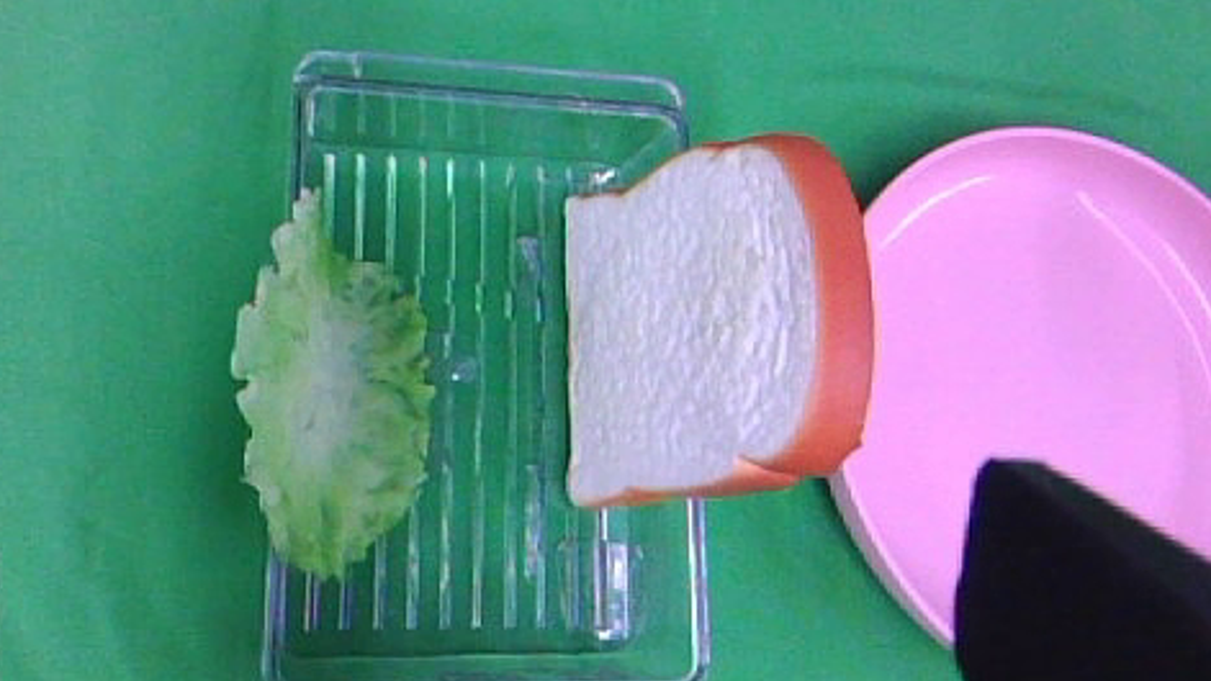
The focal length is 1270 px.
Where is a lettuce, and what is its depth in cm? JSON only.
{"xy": [330, 363], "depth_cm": 40.8}
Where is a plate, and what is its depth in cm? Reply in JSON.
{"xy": [1078, 317], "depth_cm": 50.0}
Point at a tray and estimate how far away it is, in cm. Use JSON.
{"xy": [443, 165], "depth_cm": 45.7}
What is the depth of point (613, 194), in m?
0.43
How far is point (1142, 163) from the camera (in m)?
0.49
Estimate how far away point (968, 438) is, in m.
0.48
